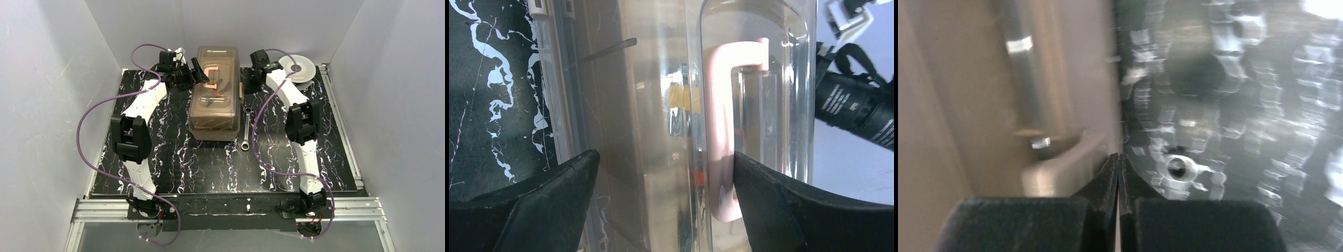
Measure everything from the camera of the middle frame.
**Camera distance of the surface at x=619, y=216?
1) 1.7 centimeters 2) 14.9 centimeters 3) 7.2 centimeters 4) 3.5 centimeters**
2) 14.9 centimeters

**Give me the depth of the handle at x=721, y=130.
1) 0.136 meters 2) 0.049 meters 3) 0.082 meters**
1) 0.136 meters

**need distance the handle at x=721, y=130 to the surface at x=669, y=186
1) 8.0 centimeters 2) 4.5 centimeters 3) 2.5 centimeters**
2) 4.5 centimeters

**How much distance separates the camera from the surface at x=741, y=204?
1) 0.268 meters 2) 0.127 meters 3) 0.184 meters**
2) 0.127 meters

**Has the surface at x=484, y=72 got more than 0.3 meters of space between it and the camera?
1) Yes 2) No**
2) No

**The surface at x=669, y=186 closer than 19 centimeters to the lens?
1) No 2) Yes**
2) Yes

